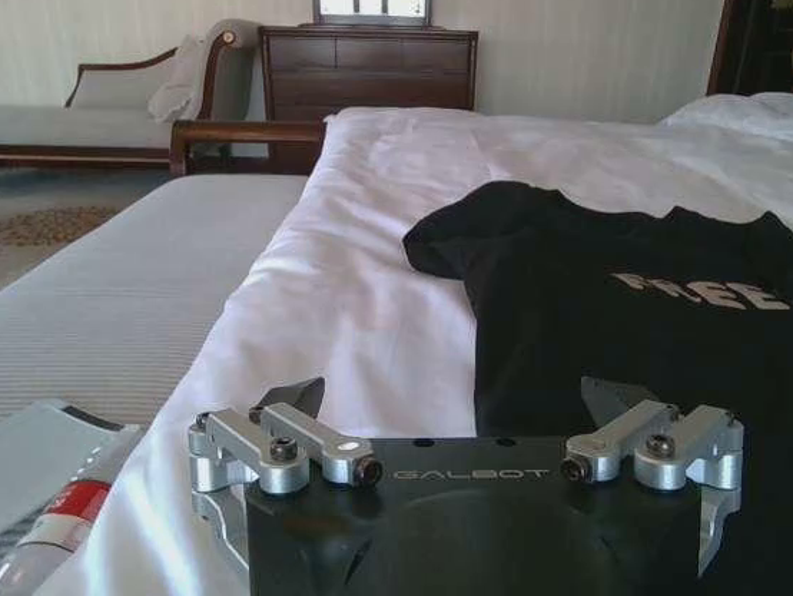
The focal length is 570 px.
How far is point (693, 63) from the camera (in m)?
3.56
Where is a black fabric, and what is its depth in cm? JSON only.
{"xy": [686, 305], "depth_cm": 47.1}
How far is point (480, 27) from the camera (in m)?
3.43
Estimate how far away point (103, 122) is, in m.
2.92
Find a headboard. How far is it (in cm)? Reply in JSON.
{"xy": [321, 69], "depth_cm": 301.4}
